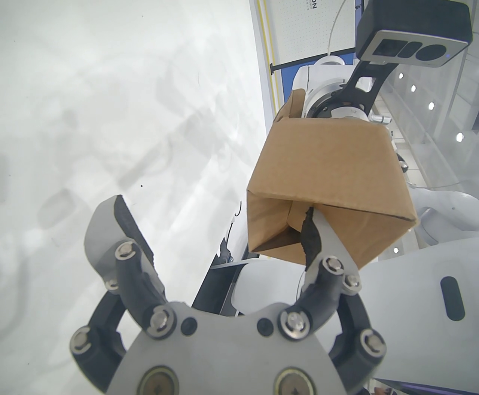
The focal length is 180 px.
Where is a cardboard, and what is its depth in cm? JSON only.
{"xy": [341, 168], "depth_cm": 9.9}
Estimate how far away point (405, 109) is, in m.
4.718
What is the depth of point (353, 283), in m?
0.078
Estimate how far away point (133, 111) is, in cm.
19.3
